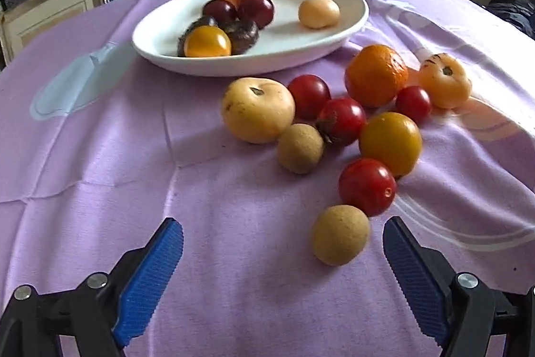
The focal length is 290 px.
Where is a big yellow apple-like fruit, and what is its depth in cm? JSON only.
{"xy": [257, 107], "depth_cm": 17.0}
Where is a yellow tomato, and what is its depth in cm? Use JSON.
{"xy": [442, 76], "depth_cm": 19.6}
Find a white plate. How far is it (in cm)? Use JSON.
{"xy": [273, 53], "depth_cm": 20.7}
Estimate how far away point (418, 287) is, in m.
0.075
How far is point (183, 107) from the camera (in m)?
0.227
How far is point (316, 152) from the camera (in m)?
0.163
